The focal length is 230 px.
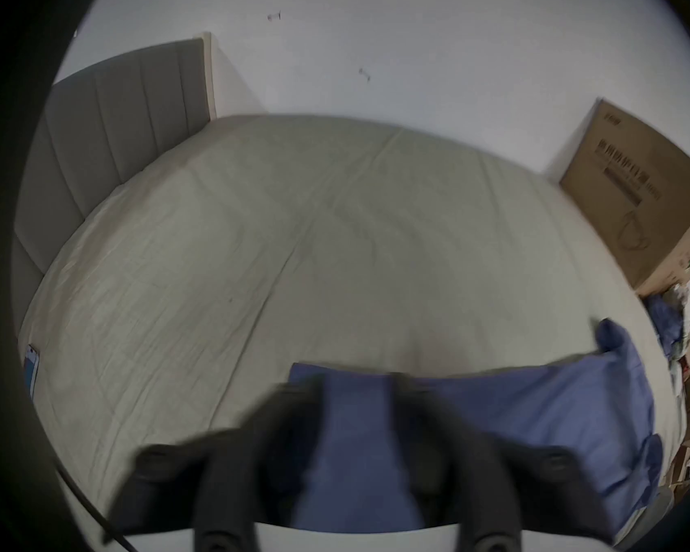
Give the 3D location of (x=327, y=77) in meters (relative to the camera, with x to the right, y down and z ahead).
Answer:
(-0.069, -0.671, 0.594)

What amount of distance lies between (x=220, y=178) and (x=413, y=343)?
1.376ft

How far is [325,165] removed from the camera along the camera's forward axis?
41.6 centimetres

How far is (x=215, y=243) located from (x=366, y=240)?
19.6 centimetres

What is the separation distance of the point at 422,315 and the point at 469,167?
504 mm

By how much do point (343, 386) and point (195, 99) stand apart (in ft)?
3.132

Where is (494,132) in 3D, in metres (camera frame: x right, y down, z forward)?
(0.547, -0.539, 0.627)

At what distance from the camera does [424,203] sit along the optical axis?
0.360 metres

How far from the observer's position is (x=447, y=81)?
21.06 inches

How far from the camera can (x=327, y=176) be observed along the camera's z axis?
38.5cm

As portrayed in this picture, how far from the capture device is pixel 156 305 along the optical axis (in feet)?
0.674

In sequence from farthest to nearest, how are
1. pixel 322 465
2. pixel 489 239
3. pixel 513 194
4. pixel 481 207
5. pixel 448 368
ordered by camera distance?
1. pixel 513 194
2. pixel 481 207
3. pixel 489 239
4. pixel 448 368
5. pixel 322 465

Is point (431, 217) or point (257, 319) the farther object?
point (431, 217)

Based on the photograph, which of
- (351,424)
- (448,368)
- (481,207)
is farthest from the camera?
(481,207)

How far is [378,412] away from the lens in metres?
0.161

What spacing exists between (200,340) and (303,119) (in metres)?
0.723

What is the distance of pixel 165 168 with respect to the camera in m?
0.406

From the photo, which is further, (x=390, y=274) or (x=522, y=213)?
(x=522, y=213)

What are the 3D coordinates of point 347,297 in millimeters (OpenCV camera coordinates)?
(3, 22, 236)

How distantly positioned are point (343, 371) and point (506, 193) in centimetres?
55.4

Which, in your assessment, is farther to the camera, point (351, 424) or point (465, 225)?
point (465, 225)

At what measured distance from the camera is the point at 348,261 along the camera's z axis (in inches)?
10.45

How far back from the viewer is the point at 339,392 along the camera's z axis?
17.1 centimetres
